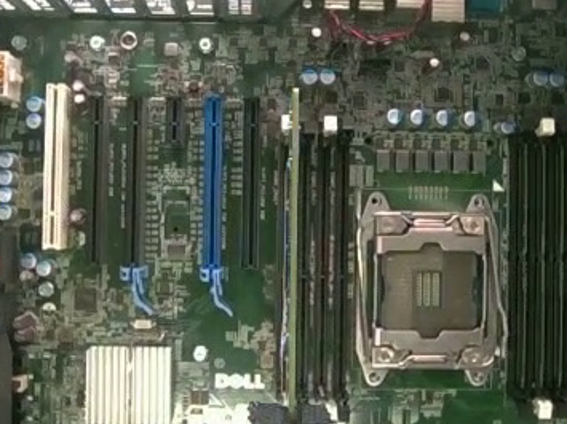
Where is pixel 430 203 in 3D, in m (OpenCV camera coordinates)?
(0.079, -0.005, 0.344)

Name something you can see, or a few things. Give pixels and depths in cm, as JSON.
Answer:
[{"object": "bare processor socket", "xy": [428, 287], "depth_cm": 34.2}, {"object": "motherboard", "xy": [166, 281], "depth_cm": 33.6}]

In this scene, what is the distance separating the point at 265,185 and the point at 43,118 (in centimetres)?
12.3

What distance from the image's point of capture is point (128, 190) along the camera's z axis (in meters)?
0.33

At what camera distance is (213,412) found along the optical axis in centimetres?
33.8

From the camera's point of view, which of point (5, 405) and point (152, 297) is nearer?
point (5, 405)

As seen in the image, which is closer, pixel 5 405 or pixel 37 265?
pixel 5 405

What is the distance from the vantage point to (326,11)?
0.34 meters

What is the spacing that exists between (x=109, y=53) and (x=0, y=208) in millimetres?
100

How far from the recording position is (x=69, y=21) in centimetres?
33.2

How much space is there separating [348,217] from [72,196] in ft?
0.49

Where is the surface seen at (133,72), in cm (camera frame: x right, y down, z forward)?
(-8.1, -7.6, 33.5)

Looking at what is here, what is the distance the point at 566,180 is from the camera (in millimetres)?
348

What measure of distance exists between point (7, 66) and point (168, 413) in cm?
19.7

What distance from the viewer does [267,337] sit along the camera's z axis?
1.114 ft

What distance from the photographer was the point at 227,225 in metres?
0.34

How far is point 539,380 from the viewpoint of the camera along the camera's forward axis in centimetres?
34.6
